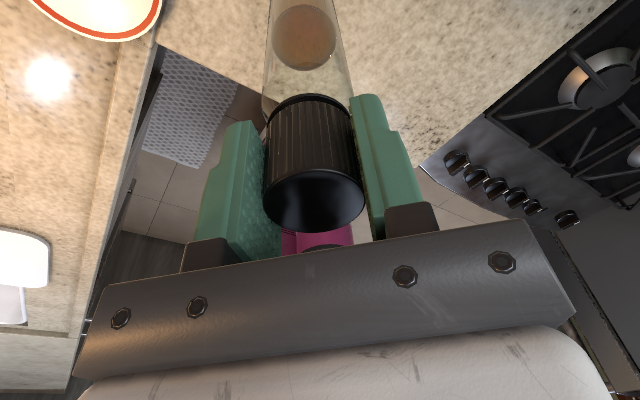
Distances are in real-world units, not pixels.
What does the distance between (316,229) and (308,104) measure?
0.05m

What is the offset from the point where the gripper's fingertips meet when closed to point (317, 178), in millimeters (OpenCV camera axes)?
(3, 15, -30)

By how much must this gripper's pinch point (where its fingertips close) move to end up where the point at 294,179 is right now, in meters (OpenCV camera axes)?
(-0.004, 0.015, -0.030)

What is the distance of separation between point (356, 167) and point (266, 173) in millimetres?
30

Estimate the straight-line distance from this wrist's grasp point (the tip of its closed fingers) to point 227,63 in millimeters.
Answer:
247

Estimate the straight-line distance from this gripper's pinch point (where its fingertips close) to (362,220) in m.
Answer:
2.16

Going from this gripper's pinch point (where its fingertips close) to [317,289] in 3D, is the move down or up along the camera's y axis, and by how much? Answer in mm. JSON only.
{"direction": "down", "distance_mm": 39}

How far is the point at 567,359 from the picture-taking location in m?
0.05

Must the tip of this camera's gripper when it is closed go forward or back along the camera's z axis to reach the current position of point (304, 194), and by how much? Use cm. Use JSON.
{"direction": "back", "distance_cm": 2.4}

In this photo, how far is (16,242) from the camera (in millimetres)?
563

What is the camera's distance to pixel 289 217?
0.377 ft

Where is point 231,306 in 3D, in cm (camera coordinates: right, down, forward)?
(-1.8, 2.2, 6.6)

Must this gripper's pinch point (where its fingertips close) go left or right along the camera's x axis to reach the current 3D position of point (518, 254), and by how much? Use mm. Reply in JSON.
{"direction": "right", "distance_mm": 41}

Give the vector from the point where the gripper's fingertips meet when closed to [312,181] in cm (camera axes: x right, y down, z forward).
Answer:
(0.1, 1.6, -2.9)

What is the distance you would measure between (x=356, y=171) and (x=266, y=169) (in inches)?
1.20

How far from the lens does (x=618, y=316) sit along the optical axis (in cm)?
70.4

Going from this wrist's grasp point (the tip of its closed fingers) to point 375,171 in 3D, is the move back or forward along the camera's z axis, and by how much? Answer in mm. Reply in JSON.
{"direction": "back", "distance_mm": 40}

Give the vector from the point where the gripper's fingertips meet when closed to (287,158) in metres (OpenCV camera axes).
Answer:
(-0.007, 0.008, -0.028)

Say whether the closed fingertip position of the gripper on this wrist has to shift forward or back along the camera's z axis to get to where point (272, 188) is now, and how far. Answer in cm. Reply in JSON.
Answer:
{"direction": "back", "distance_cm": 2.8}

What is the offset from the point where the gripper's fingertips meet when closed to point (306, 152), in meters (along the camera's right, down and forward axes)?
(-0.001, 0.007, -0.028)
